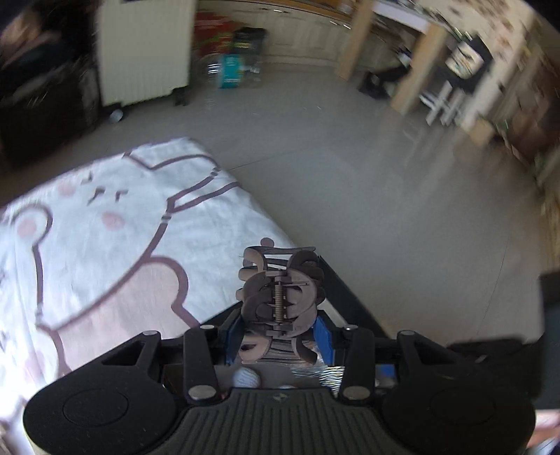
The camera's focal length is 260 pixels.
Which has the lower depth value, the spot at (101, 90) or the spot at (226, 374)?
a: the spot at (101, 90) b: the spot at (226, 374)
b

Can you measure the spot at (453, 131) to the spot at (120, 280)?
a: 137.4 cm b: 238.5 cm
b

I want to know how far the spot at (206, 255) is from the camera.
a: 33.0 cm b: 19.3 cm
a

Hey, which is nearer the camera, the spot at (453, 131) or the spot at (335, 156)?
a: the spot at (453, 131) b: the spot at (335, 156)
b

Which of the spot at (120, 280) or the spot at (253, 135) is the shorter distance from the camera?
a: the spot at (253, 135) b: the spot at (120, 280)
b

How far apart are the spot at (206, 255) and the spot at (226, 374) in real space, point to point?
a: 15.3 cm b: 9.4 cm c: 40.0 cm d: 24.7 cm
a

